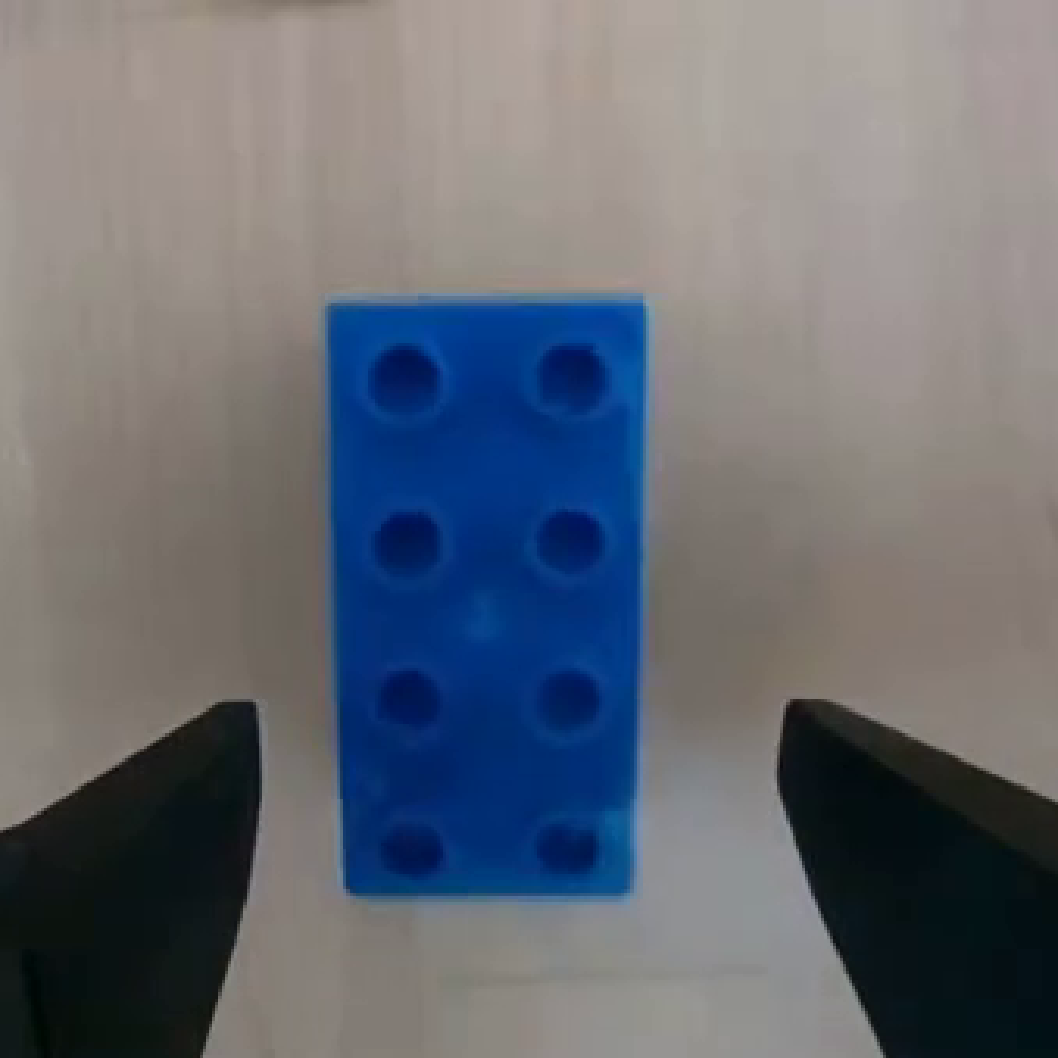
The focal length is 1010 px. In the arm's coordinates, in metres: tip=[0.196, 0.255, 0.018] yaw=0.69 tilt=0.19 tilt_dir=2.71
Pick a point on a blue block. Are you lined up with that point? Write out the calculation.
Blue block: at (485, 594)
Where the gripper would land: (521, 736)
Gap right in the image: about -0.004 m
Gap up in the image: about 0.015 m
Image right, in the arm's axes = (cos(yaw), sin(yaw)) = (cos(0.69), sin(0.69)) = (0.771, 0.637)
Image up, in the arm's axes = (-sin(yaw), cos(yaw)) = (-0.637, 0.771)
Move = gap right * image right + gap up * image up = -0.004 * (0.771, 0.637) + 0.015 * (-0.637, 0.771) = (-0.013, 0.009) m
Target = tip + move = (0.196, 0.255) + (-0.013, 0.009) = (0.183, 0.264) m
Distance to move = sqrt((-0.013)^2 + 0.009^2) = 0.016 m
Lined up (within 0.02 m)? 0.016 < 0.02, so yes
